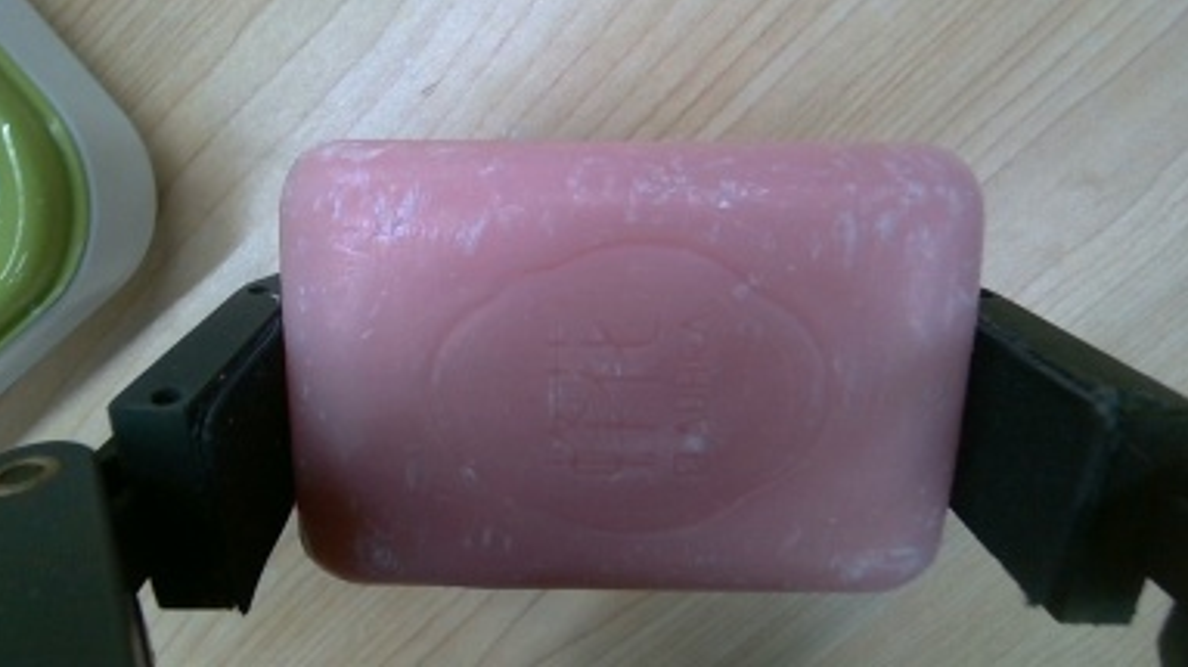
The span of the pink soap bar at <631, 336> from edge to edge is 4.7 centimetres.
